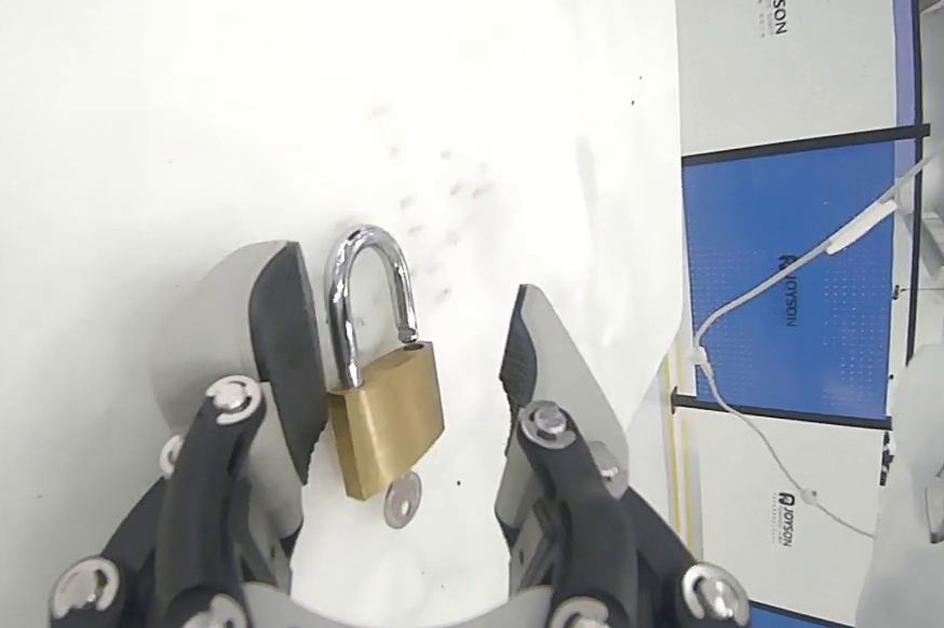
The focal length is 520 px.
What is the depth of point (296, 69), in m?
0.137
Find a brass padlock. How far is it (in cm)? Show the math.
Location: (387, 405)
Opposite edges: (365, 225), (393, 481)
Size in the image = sqrt((393 - 365)^2 + (481 - 225)^2) = 258 px
Real size ≈ 7.5 cm
Distance = focal length * real size / size in the image = 520 * 7.5 / 258 = 15.1 cm
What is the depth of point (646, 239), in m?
0.436
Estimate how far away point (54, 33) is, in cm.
9.3
